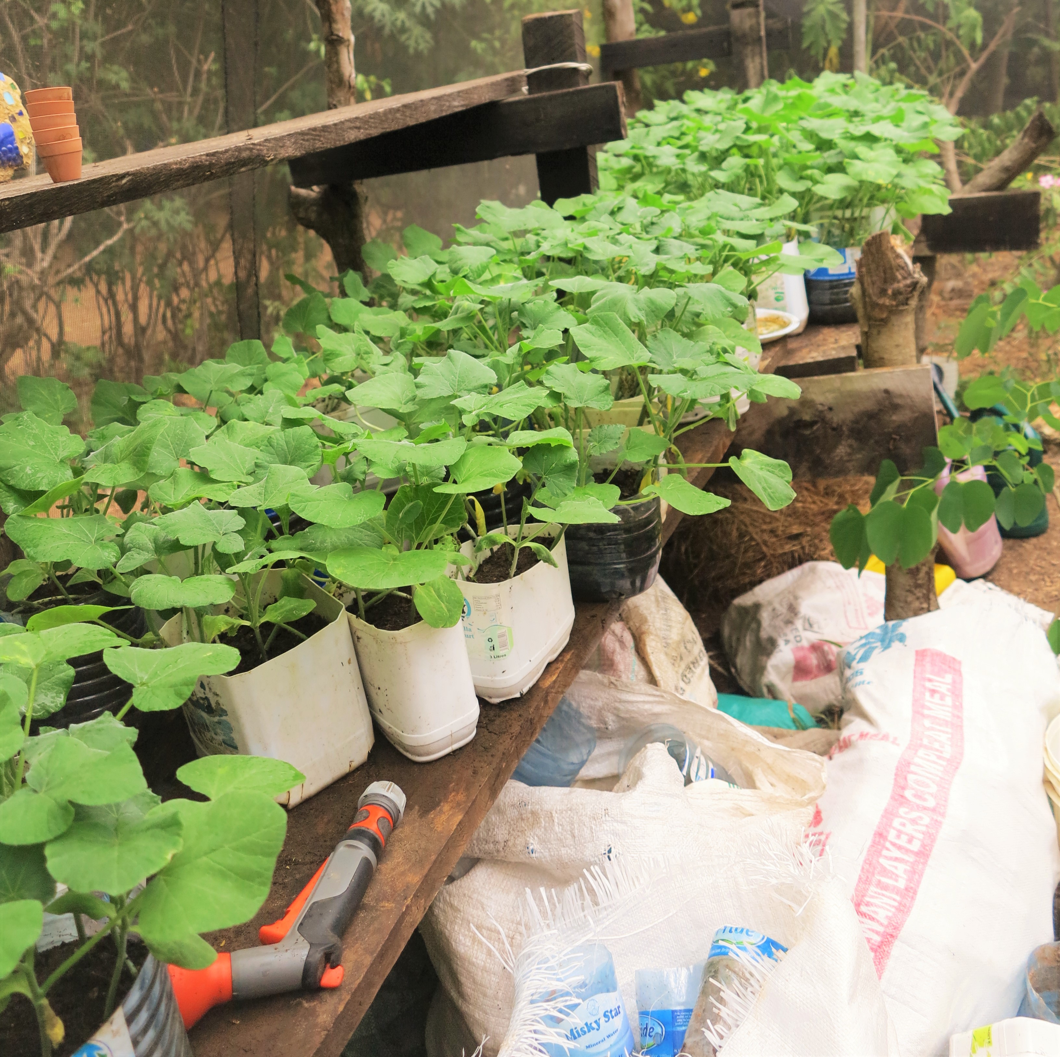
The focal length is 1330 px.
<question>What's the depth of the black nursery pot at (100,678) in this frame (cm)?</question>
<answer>99 centimeters.</answer>
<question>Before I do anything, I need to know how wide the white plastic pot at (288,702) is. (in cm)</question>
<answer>13 centimeters.</answer>
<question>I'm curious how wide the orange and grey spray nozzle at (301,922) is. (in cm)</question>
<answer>5 centimeters.</answer>
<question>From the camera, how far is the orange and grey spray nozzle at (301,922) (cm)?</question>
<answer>89 centimeters.</answer>
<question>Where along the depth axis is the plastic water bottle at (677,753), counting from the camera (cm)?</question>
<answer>130 centimeters.</answer>
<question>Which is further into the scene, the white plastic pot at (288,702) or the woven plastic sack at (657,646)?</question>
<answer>The woven plastic sack.</answer>
